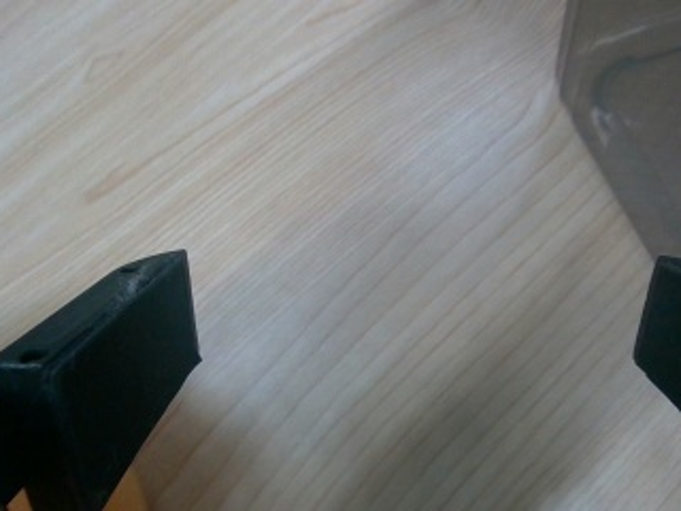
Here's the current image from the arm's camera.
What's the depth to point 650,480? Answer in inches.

Roughly 4.7 inches from the viewpoint.

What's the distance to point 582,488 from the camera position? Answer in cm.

Maybe 12.1 centimeters.

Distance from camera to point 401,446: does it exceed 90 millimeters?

yes

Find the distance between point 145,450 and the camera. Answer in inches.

It's roughly 5.9 inches from the lens.

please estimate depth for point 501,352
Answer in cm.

Close to 13.8 centimeters.

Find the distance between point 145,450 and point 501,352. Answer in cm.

Looks like 11.6 centimeters.

